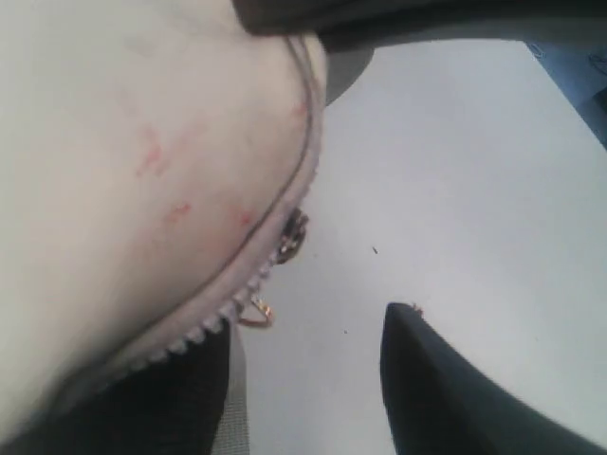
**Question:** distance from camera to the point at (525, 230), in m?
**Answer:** 0.332

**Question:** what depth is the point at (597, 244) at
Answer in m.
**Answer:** 0.364

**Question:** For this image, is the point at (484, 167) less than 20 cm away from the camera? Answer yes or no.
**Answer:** no

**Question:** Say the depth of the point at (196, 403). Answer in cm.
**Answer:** 8.3

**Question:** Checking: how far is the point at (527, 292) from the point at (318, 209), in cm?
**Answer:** 15.5

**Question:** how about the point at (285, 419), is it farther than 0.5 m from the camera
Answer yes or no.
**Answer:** no

